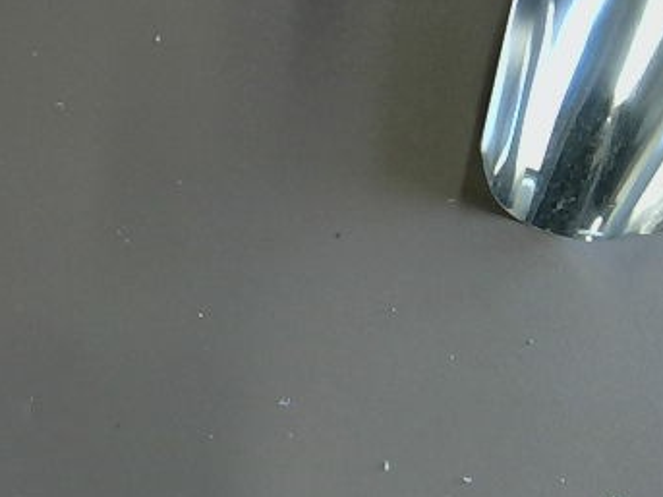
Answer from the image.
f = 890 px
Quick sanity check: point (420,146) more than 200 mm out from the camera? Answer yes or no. Yes
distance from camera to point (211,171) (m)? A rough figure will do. Approx. 0.32 m
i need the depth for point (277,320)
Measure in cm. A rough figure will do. Approx. 32 cm
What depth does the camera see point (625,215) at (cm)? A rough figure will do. Approx. 32 cm
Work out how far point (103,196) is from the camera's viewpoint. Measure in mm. Approx. 321 mm
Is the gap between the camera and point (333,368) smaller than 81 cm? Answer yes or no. Yes
